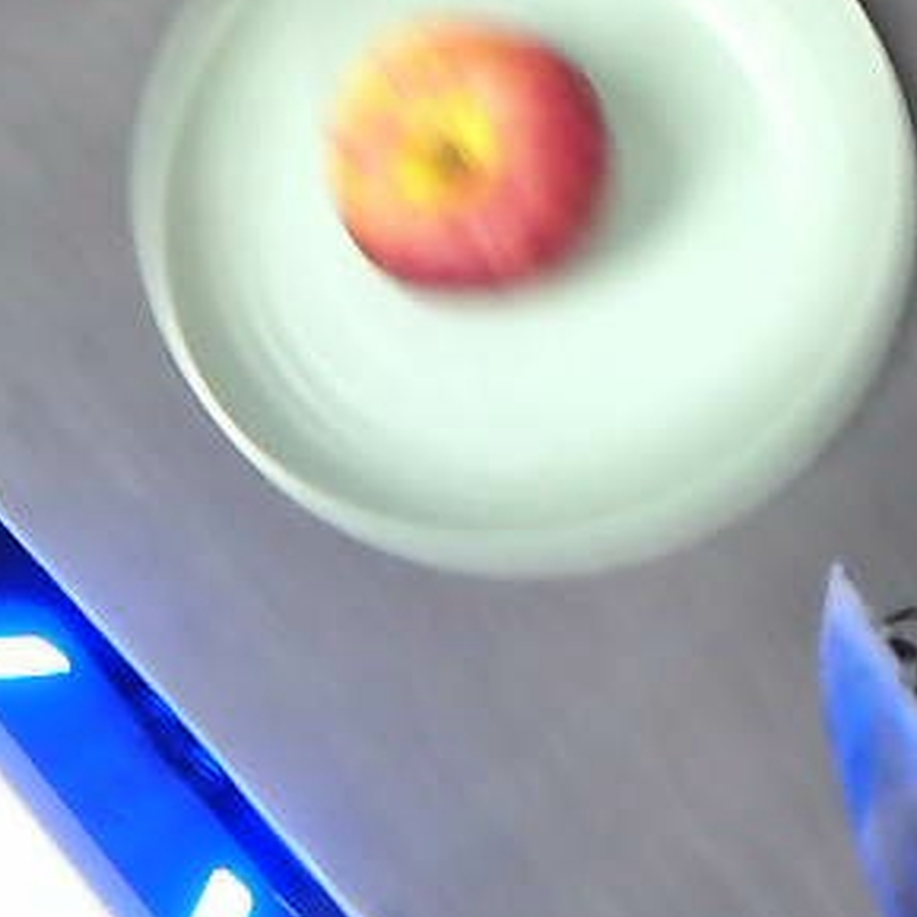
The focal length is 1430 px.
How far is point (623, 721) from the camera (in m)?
0.382
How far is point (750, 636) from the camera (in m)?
0.382
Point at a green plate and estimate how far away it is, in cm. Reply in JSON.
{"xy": [588, 417], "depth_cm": 38.4}
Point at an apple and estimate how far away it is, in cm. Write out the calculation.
Location: (468, 131)
Opposite edges: (331, 153), (607, 153)
Apparent size = 607 − 331 = 276 px
Actual size ≈ 6.5 cm
Distance = focal length × actual size ÷ apparent size = 1430 × 6.5 ÷ 276 = 33.7 cm
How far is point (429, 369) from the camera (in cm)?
38.9
